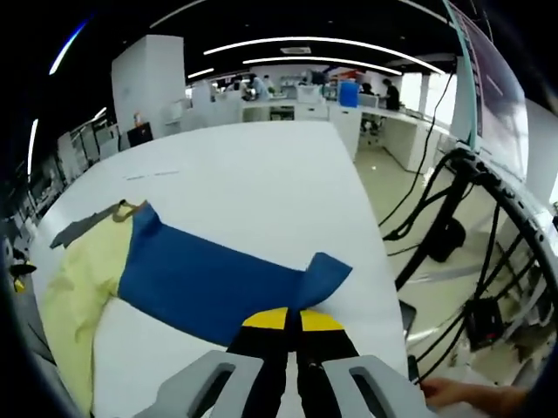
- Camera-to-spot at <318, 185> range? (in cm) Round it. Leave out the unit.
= 34
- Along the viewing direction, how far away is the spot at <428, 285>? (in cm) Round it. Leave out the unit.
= 85
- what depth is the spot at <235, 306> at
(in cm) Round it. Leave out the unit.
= 17
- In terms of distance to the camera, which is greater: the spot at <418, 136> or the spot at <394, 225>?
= spot at <418, 136>
